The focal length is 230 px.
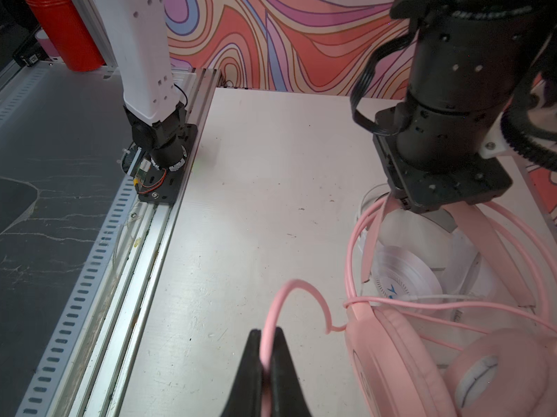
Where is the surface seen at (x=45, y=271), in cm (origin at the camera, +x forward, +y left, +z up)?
(37.3, 39.1, -10.0)

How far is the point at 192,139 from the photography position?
1.698 feet

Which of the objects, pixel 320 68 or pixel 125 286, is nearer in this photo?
pixel 125 286

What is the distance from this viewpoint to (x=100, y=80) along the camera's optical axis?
60.1 cm

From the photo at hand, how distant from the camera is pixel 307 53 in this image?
1.987ft

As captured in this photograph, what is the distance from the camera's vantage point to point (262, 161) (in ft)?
1.662

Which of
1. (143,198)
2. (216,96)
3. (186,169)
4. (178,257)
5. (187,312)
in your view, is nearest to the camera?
(187,312)

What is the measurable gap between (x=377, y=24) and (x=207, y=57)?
1.398 feet

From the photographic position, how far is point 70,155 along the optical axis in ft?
1.586

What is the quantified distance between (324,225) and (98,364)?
40.6cm

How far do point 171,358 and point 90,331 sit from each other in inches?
5.21

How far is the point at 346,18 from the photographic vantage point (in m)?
0.544

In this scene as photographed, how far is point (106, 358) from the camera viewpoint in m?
0.327

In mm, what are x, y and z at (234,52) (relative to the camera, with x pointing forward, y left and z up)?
(611, 118, 385)

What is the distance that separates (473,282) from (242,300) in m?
0.320

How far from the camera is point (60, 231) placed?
405 millimetres

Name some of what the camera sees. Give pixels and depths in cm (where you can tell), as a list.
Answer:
- pink cable (287, 288)
- pink earcup (401, 360): 16.9 cm

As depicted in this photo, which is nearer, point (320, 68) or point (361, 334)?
point (361, 334)
